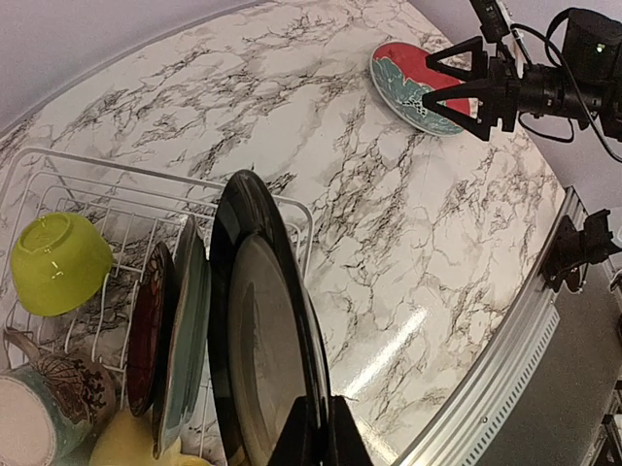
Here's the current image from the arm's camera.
What's the difference between how far the spot at (547, 198) is and how far the spot at (355, 66) is from the camera?
A. 13.7 cm B. 5.6 cm C. 3.6 cm D. 8.8 cm
Answer:
D
What distance is the lime-green bowl at (58, 263) from the camera at?
A. 100.1 cm B. 36.6 cm C. 60.5 cm D. 22.1 cm
Answer:
D
Looking at this photo, what's the depth of the spot at (189, 74)?
A. 41.6 cm B. 129.0 cm C. 73.3 cm D. 23.6 cm
Answer:
A
Where along the depth axis is the spot at (397, 362), counting from the camera?
A. 20.1 cm B. 40.2 cm
Answer:
B
Can you tell how far the spot at (433, 128) is from the camera?
A. 50.3 cm B. 90.3 cm C. 28.0 cm D. 162.2 cm
Answer:
A
the spot at (320, 104) further from lens than the spot at (179, 151)
A. No B. Yes
Answer:
B
